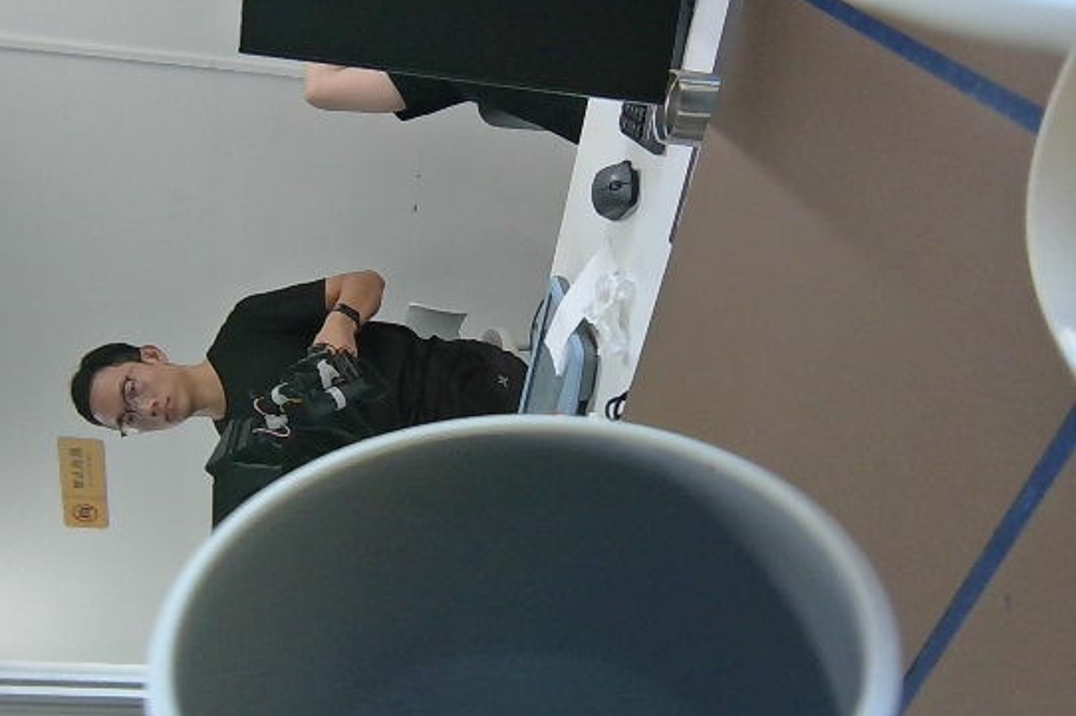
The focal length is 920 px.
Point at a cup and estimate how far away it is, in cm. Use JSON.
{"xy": [540, 617], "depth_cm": 15.4}
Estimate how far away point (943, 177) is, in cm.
42.2
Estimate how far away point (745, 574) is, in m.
0.137
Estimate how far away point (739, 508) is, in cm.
13.9
